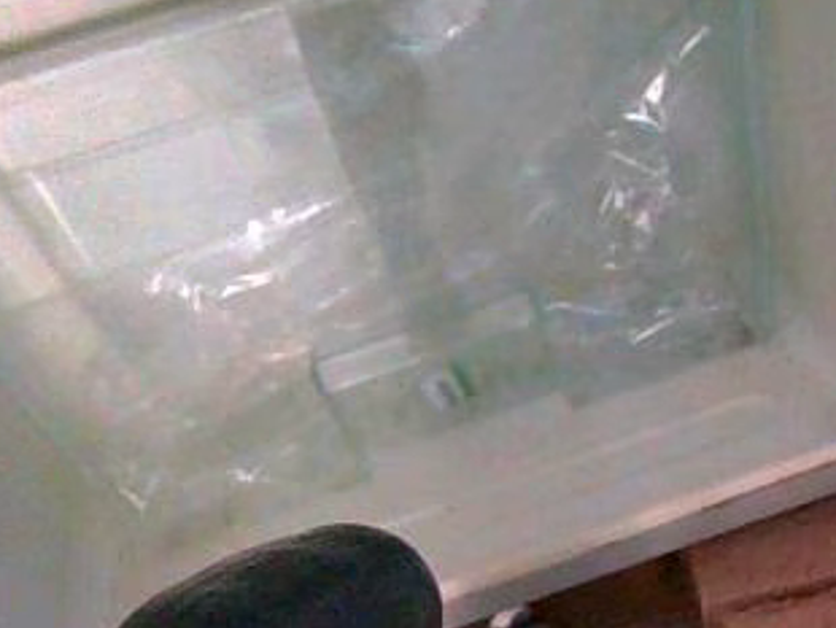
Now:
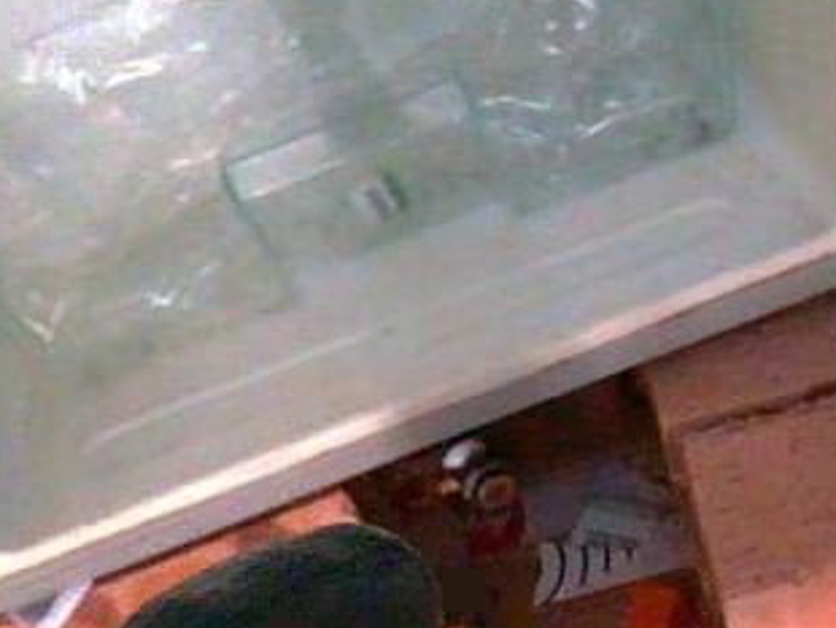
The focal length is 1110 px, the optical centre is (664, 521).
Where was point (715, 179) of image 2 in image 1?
[758, 379]
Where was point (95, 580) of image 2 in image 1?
out of view
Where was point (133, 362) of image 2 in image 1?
[215, 531]
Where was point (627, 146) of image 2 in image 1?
[677, 347]
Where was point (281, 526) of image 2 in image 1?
out of view
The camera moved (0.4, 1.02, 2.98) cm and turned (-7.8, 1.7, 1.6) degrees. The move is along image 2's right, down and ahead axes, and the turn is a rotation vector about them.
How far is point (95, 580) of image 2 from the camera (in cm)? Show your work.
Same point in image 1: out of view, so can't triangulate
Estimated depth ≈ 47.8 cm
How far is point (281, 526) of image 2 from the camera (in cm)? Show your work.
Same point in image 1: out of view, so can't triangulate
Estimated depth ≈ 49.1 cm
